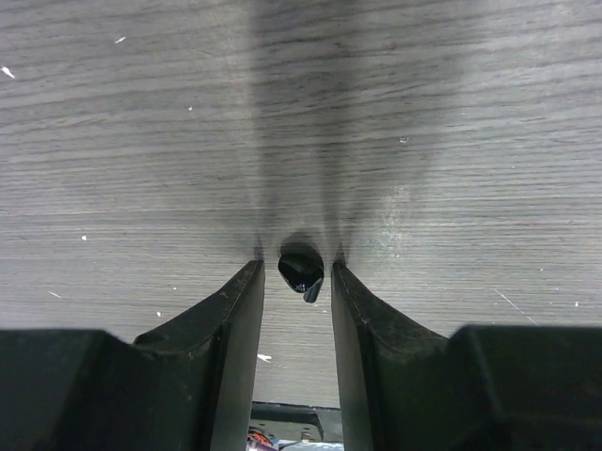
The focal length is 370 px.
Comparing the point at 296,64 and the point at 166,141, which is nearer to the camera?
the point at 296,64

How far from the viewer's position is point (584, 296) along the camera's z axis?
14.3 cm

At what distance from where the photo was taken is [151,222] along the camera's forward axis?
0.139 meters

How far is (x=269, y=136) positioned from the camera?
10.3cm

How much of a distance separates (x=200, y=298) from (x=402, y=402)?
0.462 feet

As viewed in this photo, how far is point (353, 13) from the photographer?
0.252 feet

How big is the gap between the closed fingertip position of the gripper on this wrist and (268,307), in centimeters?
4.0

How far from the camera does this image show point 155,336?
7.5 cm

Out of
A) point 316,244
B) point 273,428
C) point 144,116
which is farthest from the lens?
point 273,428

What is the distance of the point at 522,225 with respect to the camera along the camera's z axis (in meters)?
0.117

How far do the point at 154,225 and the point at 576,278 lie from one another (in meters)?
0.159

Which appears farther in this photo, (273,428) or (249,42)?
(273,428)

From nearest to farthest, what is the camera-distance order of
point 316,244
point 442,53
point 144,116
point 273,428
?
point 442,53 → point 144,116 → point 316,244 → point 273,428

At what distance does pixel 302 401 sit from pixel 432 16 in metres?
0.288

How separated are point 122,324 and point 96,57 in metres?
0.171

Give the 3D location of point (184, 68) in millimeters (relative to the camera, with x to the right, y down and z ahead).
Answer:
(-29, -39, 91)

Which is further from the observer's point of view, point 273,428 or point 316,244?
point 273,428

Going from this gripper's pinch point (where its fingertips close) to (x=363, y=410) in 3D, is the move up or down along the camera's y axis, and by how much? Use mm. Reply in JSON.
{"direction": "down", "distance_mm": 20}

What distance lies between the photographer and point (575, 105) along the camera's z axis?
86 millimetres

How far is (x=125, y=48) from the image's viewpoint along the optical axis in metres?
0.088

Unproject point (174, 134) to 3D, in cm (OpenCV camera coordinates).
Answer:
(-3.7, -2.7, 10.6)

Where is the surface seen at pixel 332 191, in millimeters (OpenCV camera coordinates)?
(10, -11, 116)

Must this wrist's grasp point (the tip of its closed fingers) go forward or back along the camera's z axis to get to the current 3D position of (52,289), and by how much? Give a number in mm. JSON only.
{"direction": "forward", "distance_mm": 44}

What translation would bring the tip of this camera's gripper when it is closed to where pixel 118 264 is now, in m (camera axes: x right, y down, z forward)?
(-0.081, 0.000, 0.016)

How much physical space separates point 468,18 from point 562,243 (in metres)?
0.086

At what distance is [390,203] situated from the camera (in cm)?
11.7

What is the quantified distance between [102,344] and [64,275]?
175 millimetres
